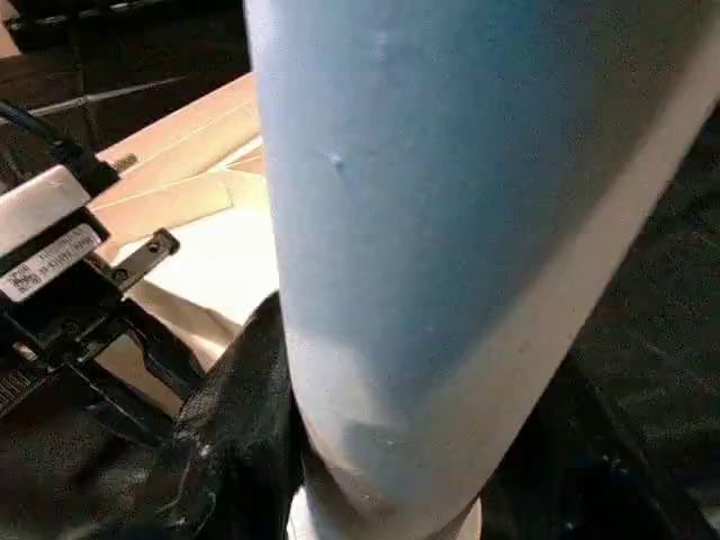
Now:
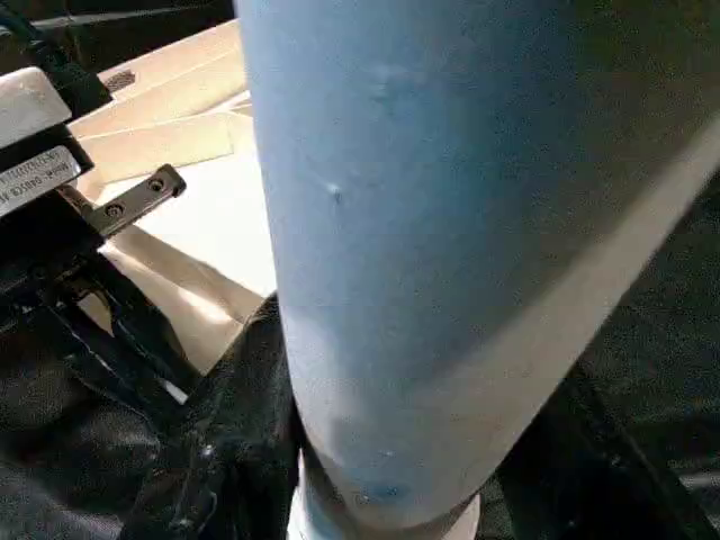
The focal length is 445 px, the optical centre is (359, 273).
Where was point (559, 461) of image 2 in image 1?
on the gripper
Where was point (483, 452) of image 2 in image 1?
on the gripper
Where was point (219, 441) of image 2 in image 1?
on the gripper
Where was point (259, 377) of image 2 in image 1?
on the gripper
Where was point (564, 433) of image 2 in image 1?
on the gripper
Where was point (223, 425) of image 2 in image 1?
on the gripper
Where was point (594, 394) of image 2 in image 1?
on the gripper
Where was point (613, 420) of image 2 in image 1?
on the gripper
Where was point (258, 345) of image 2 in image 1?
on the gripper
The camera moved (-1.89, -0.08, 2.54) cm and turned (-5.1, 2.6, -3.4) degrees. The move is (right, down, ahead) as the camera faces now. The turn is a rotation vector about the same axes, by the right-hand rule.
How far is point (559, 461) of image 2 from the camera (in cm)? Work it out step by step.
Same point in image 1: it moves with the camera, so can't triangulate
Depth by eye: about 7.1 cm
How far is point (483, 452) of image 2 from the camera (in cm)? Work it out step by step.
Same point in image 1: it moves with the camera, so can't triangulate
Depth by eye: about 7.2 cm
